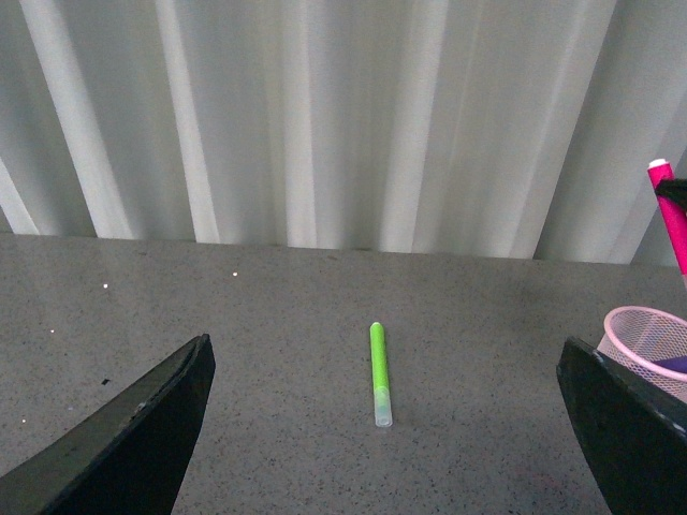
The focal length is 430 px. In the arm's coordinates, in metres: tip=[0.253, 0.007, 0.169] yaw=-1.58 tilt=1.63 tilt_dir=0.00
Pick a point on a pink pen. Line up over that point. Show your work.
Pink pen: pixel (659, 168)
Going straight down, the gripper lands: below the image
Gap right in the image ≈ 0.225 m
Gap up in the image ≈ 0.231 m
Image right, in the arm's axes = (cos(yaw), sin(yaw)) = (cos(-1.58), sin(-1.58)) = (-0.009, -1.000)
Image up, in the arm's axes = (-sin(yaw), cos(yaw)) = (1.000, -0.009)
Move = gap right · image right + gap up · image up = 0.225 · (-0.009, -1.000) + 0.231 · (1.000, -0.009) = (0.229, -0.227) m
Goal = tip + move = (0.253, 0.007) + (0.229, -0.227) = (0.482, -0.220) m
Distance to move = √(0.229² + (-0.227)²) = 0.322 m
Lined up before the move (within 0.02 m)? 0.322 ≥ 0.02, so no
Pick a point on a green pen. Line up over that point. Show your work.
Green pen: pixel (380, 378)
Going straight down, the gripper lands: below the image
Gap right in the image ≈ 0.035 m
Gap up in the image ≈ 0.255 m
Image right, in the arm's axes = (cos(yaw), sin(yaw)) = (cos(-1.58), sin(-1.58)) = (-0.009, -1.000)
Image up, in the arm's axes = (-sin(yaw), cos(yaw)) = (1.000, -0.009)
Move = gap right · image right + gap up · image up = 0.035 · (-0.009, -1.000) + 0.255 · (1.000, -0.009) = (0.255, -0.037) m
Goal = tip + move = (0.253, 0.007) + (0.255, -0.037) = (0.508, -0.030) m
Distance to move = √(0.255² + (-0.037)²) = 0.258 m
Lined up before the move (within 0.02 m)? 0.258 ≥ 0.02, so no
